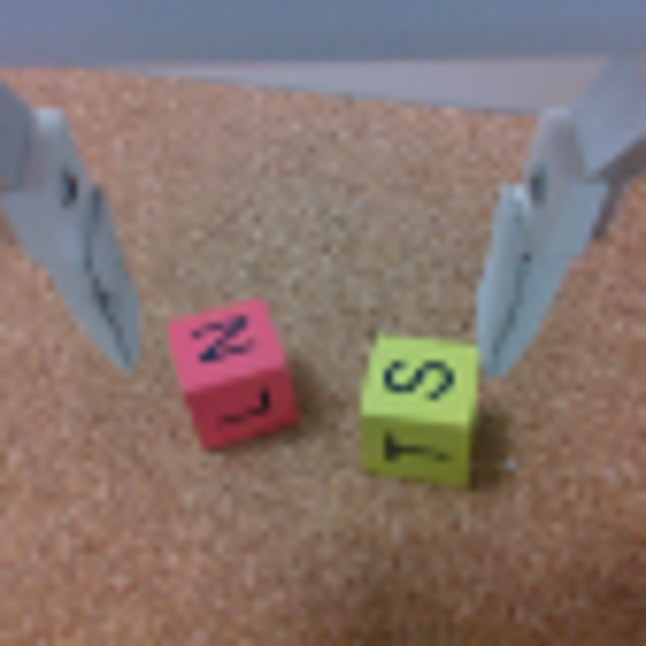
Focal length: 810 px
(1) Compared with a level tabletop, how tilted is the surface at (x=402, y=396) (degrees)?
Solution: 3°
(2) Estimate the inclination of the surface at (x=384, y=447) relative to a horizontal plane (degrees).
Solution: 88°
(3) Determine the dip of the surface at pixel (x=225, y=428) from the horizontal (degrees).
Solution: 88°
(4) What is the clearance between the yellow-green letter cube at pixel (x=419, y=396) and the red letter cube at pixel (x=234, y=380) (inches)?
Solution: 1 inch
